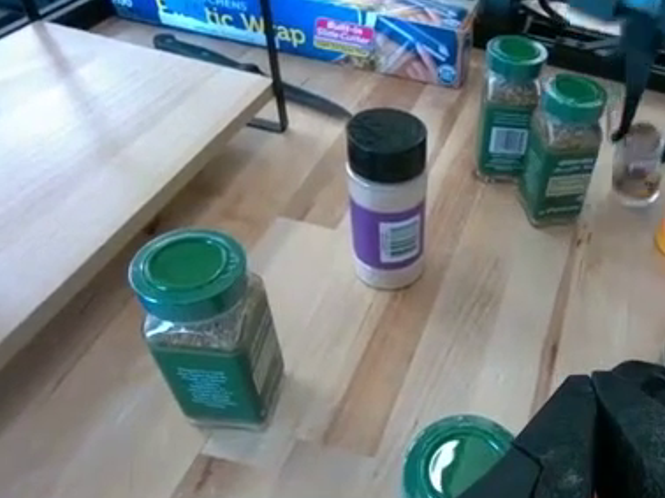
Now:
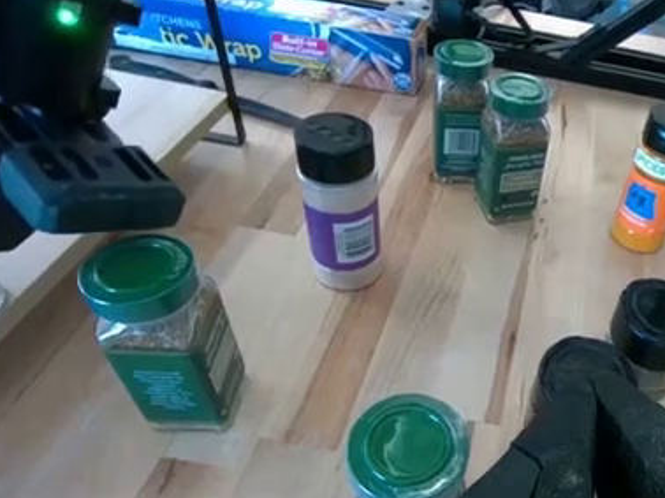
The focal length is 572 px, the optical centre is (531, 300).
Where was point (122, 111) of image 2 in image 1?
[168, 94]
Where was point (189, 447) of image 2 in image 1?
[226, 445]
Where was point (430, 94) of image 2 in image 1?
[475, 88]
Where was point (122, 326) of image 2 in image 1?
[169, 324]
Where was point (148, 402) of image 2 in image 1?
[189, 399]
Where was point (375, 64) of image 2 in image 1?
[420, 54]
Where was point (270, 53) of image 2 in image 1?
[314, 39]
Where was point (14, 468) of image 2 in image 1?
[54, 457]
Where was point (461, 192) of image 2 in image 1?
[504, 192]
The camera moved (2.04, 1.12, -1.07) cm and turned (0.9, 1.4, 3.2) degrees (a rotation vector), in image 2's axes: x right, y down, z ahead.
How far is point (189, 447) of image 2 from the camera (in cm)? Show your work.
Match in image 1: (226, 445)
Lens distortion: small
Without the rotation = (226, 445) rotated by (-0.9, -1.4, -3.2) degrees = (215, 474)
Shift in y = 474 − 447 = 27 px
Pixels from centre = 474 − 300 = 174 px
Depth = (focal length × move down − pixels from centre × move ahead) ÷ shift = (572 × 1.12 − 174 × (-1.07)) ÷ 27 = (640.64 − (-186.18)) ÷ 27 = 826.82 ÷ 27 = 30.6 cm
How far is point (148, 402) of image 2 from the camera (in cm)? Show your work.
Match in image 1: (189, 399)
Lens distortion: small
Without the rotation = (189, 399) rotated by (-0.9, -1.4, -3.2) degrees = (175, 430)
Shift in y = 430 − 402 = 28 px
Pixels from centre = 430 − 300 = 130 px
Depth = (focal length × move down − pixels from centre × move ahead) ÷ shift = (572 × 1.12 − 130 × (-1.07)) ÷ 28 = (640.64 − (-139.1)) ÷ 28 = 779.74 ÷ 28 = 27.8 cm
